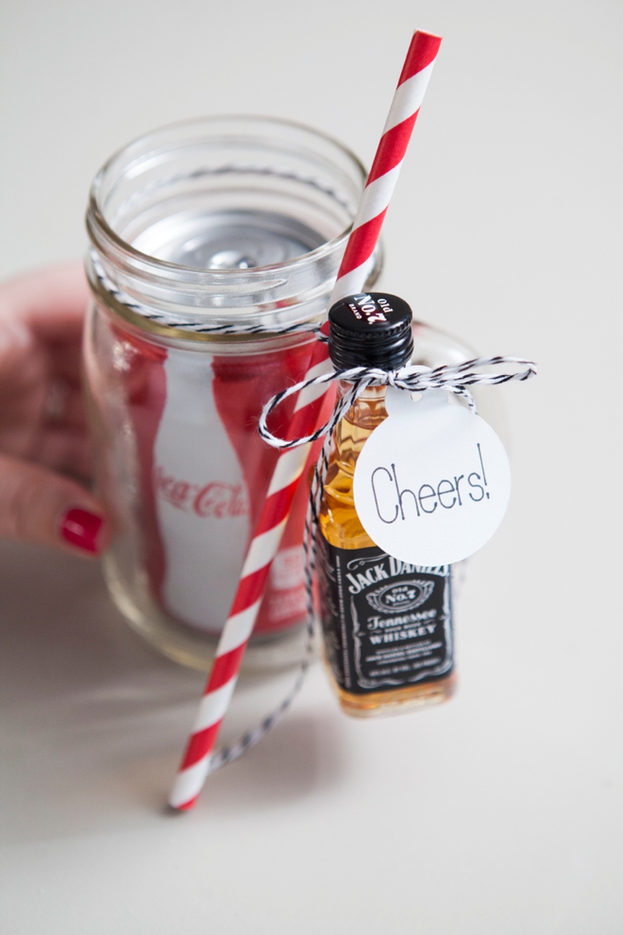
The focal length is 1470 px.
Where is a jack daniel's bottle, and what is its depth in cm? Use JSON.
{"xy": [352, 568], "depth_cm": 34.7}
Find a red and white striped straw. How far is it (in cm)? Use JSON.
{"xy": [299, 428], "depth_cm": 34.6}
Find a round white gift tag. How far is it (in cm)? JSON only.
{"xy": [431, 481], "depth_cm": 33.0}
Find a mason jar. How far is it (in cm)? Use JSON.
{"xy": [205, 362], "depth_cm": 35.8}
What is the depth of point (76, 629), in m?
0.425
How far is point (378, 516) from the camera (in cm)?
32.7
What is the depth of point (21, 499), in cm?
41.8
